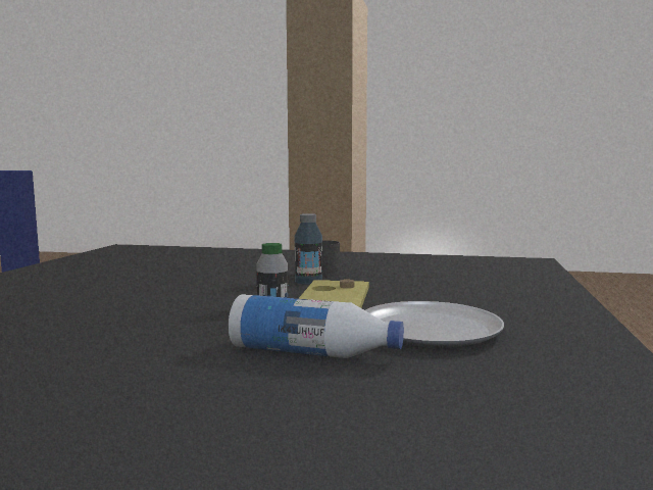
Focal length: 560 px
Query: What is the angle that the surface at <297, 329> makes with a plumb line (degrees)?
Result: 11
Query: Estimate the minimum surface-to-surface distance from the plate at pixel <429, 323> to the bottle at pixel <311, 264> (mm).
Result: 233
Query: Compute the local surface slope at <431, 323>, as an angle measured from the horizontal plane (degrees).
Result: 0
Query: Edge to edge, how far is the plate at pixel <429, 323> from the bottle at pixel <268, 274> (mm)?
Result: 133
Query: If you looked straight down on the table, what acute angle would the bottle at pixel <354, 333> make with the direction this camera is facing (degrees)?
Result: 72
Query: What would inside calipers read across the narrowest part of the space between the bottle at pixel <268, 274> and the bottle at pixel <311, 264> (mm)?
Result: 142
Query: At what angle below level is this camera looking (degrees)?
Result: 9
